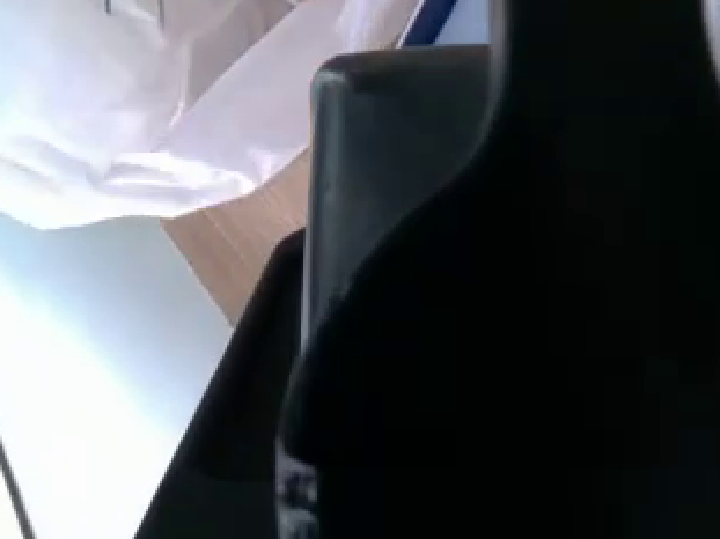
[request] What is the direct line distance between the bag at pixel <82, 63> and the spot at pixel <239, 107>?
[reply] 6.0 inches
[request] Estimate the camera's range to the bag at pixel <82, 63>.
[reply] 14.7 inches
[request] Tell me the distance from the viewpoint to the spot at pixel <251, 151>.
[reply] 10.1 inches
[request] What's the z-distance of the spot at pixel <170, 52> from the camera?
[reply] 16.0 inches
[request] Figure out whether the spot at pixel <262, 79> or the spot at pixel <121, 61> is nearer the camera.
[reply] the spot at pixel <262, 79>
